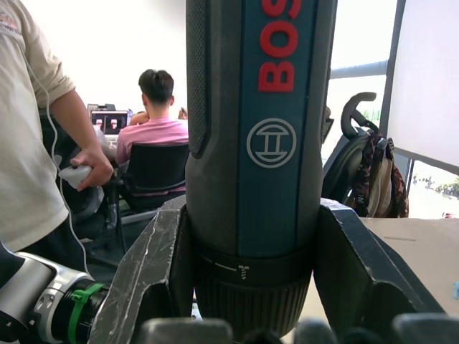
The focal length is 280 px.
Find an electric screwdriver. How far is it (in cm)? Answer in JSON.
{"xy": [259, 54], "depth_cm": 5.9}
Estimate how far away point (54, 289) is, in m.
0.245
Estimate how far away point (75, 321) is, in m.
0.233
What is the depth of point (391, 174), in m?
0.952
